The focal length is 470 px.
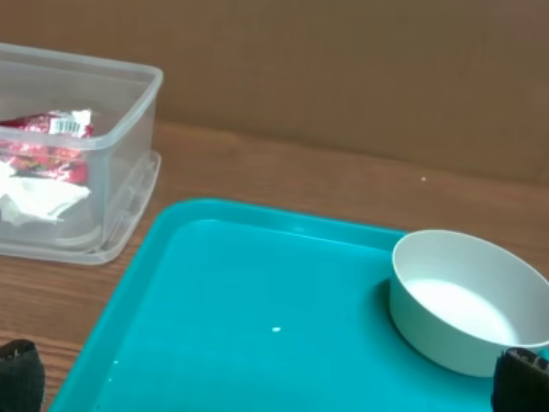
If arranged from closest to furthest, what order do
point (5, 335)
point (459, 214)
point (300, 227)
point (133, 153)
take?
point (5, 335)
point (133, 153)
point (300, 227)
point (459, 214)

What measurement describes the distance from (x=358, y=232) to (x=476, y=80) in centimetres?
27.0

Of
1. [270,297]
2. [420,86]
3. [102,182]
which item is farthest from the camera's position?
[420,86]

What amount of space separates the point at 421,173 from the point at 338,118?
125 millimetres

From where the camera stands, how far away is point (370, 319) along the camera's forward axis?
351mm

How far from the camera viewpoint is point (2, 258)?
13.73 inches

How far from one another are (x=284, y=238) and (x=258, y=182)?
0.335ft

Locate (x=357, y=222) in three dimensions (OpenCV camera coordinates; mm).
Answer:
(82, 16, 470)

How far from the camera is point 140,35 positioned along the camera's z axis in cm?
55.6

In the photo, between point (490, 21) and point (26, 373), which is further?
point (490, 21)

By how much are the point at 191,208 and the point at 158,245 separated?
0.186 ft

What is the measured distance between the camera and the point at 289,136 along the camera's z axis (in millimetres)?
609

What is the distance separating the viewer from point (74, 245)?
14.15 inches

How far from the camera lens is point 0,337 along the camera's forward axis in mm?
290

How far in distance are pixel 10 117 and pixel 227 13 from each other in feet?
0.842

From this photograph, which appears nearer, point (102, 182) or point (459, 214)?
point (102, 182)

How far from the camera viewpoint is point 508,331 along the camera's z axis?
13.91 inches

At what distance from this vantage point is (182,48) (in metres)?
0.561

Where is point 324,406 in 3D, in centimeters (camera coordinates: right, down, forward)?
(2.9, 11.9, 28.2)

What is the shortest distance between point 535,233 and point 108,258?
432 mm

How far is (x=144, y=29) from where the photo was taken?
55.3 cm

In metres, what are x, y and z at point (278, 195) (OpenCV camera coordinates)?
(0.004, -0.011, 0.492)

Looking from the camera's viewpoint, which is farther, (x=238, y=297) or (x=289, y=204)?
(x=289, y=204)
